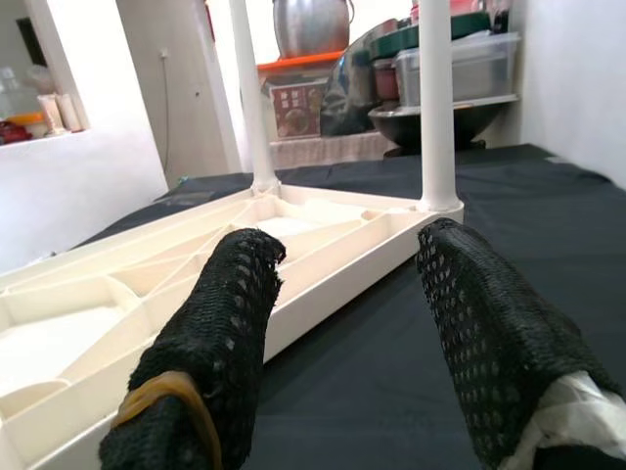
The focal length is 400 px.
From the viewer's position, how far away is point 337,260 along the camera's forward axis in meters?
0.33

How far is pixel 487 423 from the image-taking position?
0.217 feet

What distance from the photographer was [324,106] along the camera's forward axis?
3.916 ft

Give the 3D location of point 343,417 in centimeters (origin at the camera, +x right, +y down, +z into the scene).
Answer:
(1.6, 10.1, 21.3)

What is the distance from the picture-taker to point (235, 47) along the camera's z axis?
1.733 ft

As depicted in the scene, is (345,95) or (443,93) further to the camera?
(345,95)

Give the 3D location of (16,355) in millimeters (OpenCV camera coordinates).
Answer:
(-229, 96, 304)

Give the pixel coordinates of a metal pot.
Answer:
[314,24]

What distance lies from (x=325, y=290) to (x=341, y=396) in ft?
0.25

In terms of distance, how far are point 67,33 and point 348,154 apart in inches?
34.97

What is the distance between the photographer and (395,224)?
389mm

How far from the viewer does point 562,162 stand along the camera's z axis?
698 mm

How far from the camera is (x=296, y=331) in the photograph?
0.27 m

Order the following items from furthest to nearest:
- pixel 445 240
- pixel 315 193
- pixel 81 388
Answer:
pixel 315 193, pixel 81 388, pixel 445 240

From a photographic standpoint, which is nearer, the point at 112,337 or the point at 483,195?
the point at 112,337

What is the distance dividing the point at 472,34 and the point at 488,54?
0.196 feet

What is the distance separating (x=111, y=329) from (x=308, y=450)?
0.475ft

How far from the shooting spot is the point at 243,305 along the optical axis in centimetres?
7.1
